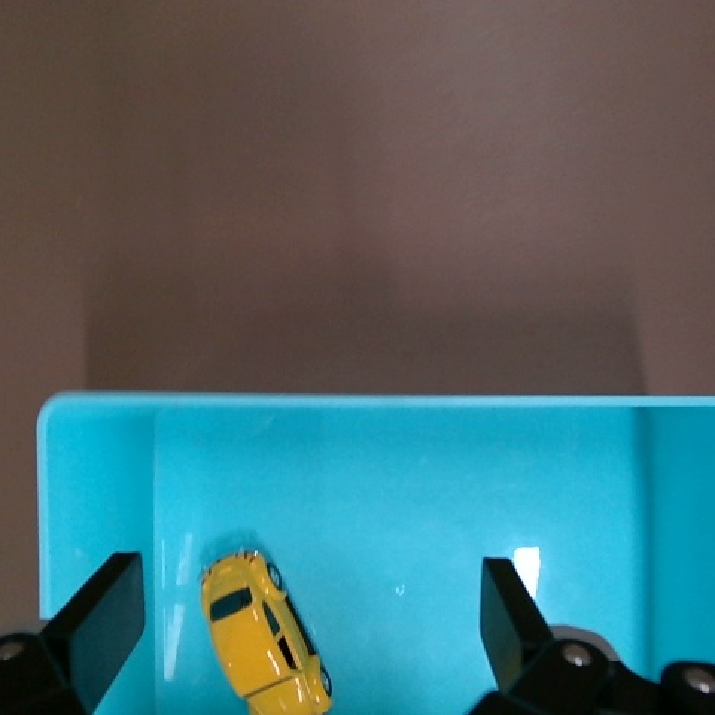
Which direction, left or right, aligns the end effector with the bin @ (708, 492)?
right
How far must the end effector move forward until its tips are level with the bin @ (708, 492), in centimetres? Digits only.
11
